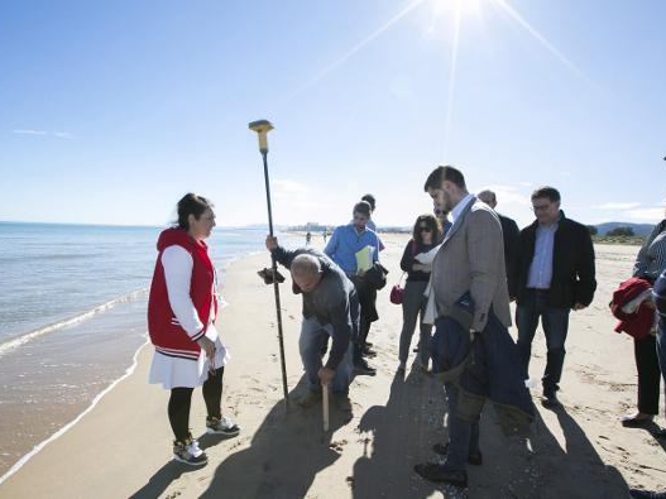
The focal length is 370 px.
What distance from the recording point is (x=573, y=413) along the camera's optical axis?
12.3 feet

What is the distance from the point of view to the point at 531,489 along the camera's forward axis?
262cm

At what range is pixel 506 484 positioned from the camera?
2658 millimetres

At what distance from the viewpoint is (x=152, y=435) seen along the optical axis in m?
3.28

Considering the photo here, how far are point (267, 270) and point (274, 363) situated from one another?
1.52 m

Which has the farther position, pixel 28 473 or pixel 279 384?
pixel 279 384

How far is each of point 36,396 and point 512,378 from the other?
4.89 metres

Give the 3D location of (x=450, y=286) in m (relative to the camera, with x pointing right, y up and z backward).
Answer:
(0.78, -0.25, -2.55)

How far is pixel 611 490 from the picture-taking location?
8.72ft

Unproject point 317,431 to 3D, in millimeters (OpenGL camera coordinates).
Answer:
(-140, -1618, -3329)

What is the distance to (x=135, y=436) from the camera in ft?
10.7

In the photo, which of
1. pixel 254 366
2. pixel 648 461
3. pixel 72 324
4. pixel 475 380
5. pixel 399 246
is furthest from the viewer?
pixel 399 246

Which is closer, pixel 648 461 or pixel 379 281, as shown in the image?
pixel 648 461

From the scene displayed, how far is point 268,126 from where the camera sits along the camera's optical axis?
3.70m

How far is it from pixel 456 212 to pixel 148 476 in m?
2.93

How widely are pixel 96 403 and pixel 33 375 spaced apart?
59.5 inches

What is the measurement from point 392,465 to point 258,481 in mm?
998

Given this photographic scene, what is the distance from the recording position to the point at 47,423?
3.53 meters

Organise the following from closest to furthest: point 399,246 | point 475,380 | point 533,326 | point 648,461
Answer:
point 475,380, point 648,461, point 533,326, point 399,246

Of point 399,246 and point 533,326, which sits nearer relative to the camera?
point 533,326

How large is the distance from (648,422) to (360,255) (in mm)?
3269

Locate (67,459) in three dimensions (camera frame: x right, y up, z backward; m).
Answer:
(-2.16, -1.70, -2.95)

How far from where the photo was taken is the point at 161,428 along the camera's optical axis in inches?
133
